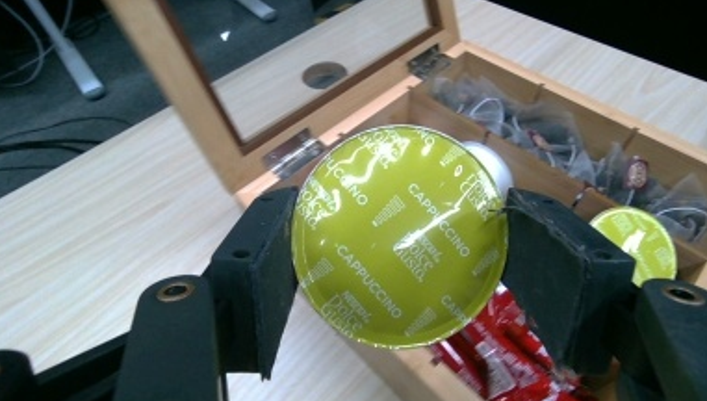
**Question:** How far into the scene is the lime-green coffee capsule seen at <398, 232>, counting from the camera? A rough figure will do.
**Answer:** Its depth is about 0.08 m.

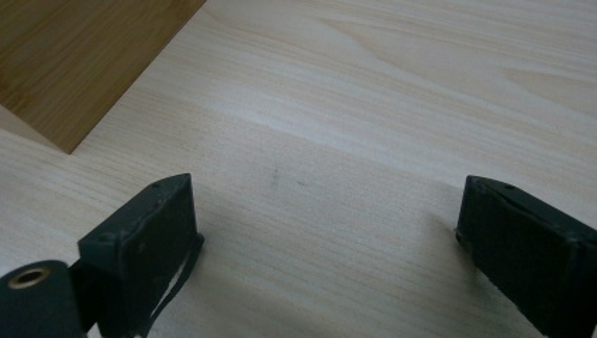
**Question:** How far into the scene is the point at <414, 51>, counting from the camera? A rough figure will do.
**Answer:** Its depth is about 0.14 m.

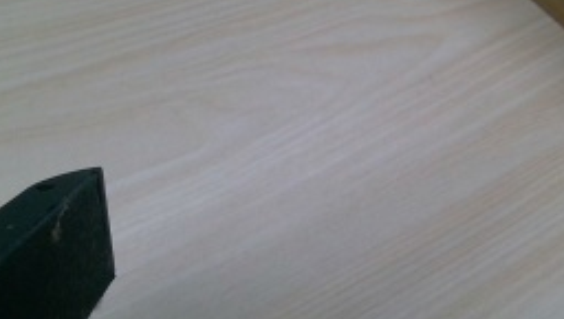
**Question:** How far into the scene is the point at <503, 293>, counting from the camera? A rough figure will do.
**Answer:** Its depth is about 0.16 m.

